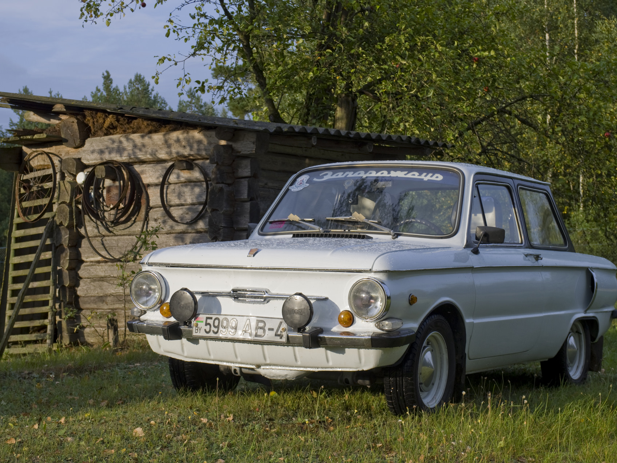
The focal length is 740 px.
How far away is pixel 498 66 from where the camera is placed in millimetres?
14695

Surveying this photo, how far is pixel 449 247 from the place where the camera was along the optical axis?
491 cm

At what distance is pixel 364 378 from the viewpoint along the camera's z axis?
14.5 ft

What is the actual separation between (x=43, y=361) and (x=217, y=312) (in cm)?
470

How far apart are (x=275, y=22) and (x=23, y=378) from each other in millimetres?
9965

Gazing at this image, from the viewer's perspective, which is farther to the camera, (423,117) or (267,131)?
(423,117)

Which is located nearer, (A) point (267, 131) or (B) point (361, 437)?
(B) point (361, 437)

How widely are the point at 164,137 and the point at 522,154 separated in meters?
7.69

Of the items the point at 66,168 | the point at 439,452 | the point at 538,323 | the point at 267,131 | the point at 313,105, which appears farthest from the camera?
the point at 313,105

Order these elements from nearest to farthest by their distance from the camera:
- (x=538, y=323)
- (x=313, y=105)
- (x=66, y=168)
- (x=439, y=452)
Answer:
1. (x=439, y=452)
2. (x=538, y=323)
3. (x=66, y=168)
4. (x=313, y=105)

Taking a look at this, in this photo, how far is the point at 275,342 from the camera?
4.18 m

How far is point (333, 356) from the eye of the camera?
13.6 ft

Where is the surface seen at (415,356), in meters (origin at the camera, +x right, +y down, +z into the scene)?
(0.63, 0.74, 4.35)

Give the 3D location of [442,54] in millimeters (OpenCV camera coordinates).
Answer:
(2419, -3192, 13270)

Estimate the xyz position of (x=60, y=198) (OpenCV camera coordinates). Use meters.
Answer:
(-3.71, -0.50, 10.96)

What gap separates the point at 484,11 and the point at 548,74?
2402 millimetres

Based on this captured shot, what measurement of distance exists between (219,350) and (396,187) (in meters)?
1.81

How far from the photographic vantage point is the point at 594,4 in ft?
110

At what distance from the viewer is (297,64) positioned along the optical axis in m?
15.4

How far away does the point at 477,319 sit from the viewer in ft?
16.3

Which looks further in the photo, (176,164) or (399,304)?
(176,164)

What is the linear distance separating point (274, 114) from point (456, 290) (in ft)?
40.5

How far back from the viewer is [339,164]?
580 centimetres
